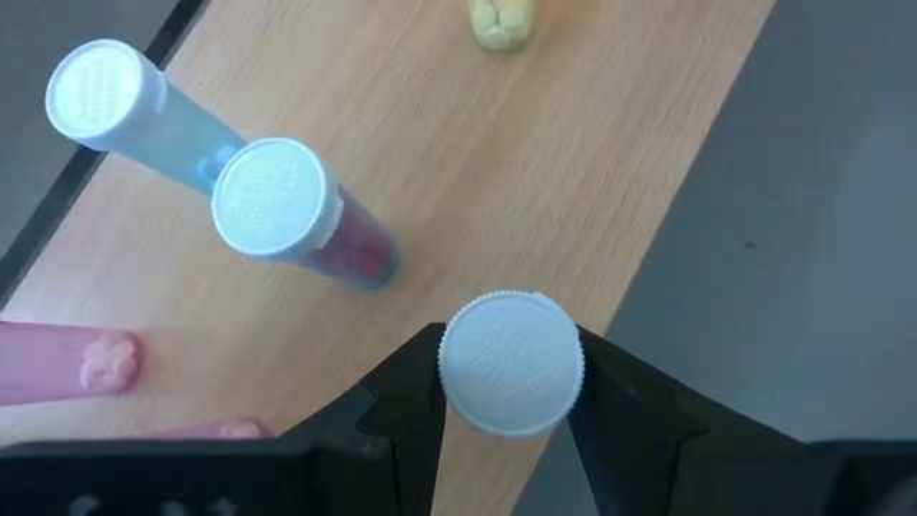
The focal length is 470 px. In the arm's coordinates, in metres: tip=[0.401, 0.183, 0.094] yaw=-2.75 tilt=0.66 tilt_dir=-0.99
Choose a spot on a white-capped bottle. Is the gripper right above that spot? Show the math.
White-capped bottle: at (510, 361)
Going straight down, the gripper lands at: (505, 343)
Offset right in the picture ≈ 0.003 m
Offset up in the picture ≈ -0.007 m
Picture right, in the arm's axes = (cos(yaw), sin(yaw)) = (cos(-2.75), sin(-2.75)) = (-0.924, -0.382)
Picture up, in the arm's axes = (-sin(yaw), cos(yaw)) = (0.382, -0.924)
Move = offset right · picture right + offset up · picture up = 0.003 · (-0.924, -0.382) + (-0.007) · (0.382, -0.924) = (-0.005, 0.005) m
Goal = tip + move = (0.401, 0.183) + (-0.005, 0.005) = (0.396, 0.188) m
Length of the move = √((-0.005)² + 0.005²) = 0.007 m
Lined up (within 0.02 m)? 0.007 < 0.02, so yes
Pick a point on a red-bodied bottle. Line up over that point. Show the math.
Red-bodied bottle: at (281, 208)
Going straight down, the gripper lands at: (505, 343)
Offset right in the picture ≈ -0.044 m
Offset up in the picture ≈ 0.025 m
Picture right, in the arm's axes = (cos(yaw), sin(yaw)) = (cos(-2.75), sin(-2.75)) = (-0.924, -0.382)
Picture up, in the arm's axes = (-sin(yaw), cos(yaw)) = (0.382, -0.924)
Move = offset right · picture right + offset up · picture up = -0.044 · (-0.924, -0.382) + 0.025 · (0.382, -0.924) = (0.050, -0.006) m
Goal = tip + move = (0.401, 0.183) + (0.050, -0.006) = (0.451, 0.177) m
Length of the move = √(0.050² + (-0.006)²) = 0.050 m
Already lined up (within 0.02 m)? 0.050 ≥ 0.02, so no
